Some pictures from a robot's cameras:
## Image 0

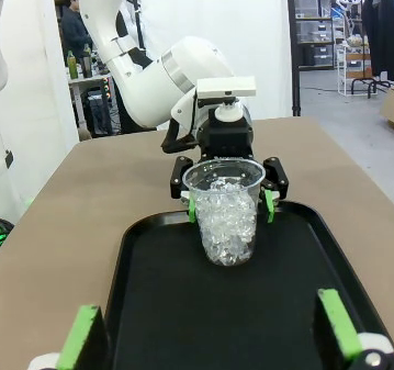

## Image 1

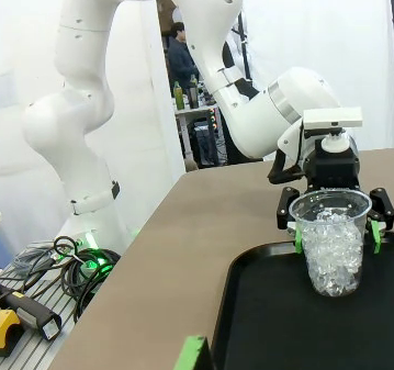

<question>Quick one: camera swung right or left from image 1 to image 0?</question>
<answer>right</answer>
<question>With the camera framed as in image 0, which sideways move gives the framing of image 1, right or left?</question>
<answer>left</answer>
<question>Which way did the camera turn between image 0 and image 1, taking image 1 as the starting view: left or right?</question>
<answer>right</answer>
